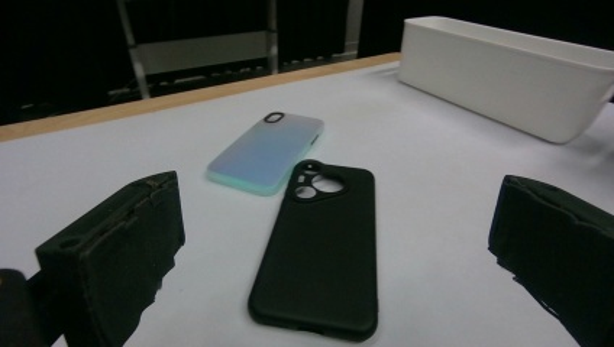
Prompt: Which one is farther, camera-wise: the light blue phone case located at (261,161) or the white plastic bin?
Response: the white plastic bin

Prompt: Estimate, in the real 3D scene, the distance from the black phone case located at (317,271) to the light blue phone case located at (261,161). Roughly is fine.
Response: 14 centimeters

